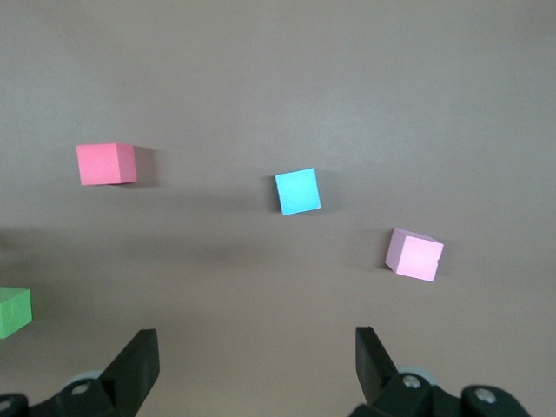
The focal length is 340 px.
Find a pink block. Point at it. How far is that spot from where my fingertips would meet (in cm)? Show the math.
Where the fingertips would meet: at (258, 332), depth ≈ 16.4 cm
Pink block: at (413, 252), depth ≈ 51.0 cm
Ahead = object depth - fingertip depth = 51.0 - 16.4 = 34.6 cm
Right of the fingertips ≈ 21.4 cm
Down from the fingertips ≈ 0.5 cm
Straight-line distance = sqrt(ahead^2 + right^2 + down^2) = sqrt(34.6^2 + 21.4^2 + 0.5^2) = 40.7 cm
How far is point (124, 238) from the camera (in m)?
0.569
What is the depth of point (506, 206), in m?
0.556
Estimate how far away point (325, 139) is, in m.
0.543
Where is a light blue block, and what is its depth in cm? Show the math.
Pixel: (298, 187)
Edge pixels: (294, 171), (302, 211)
Apparent span = sqrt((302 - 294)^2 + (211 - 171)^2) = 41 px
Physical span ≈ 6.0 cm
Distance from the camera = focal length * physical span / apparent span = 340 * 6.0 / 41 = 49.8 cm
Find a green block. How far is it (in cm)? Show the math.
Pixel: (16, 314)
Edge pixels: (16, 288), (16, 330)
Apparent span = 330 - 288 = 42 px
Physical span ≈ 6.8 cm
Distance from the camera = focal length * physical span / apparent span = 340 * 6.8 / 42 = 55.0 cm
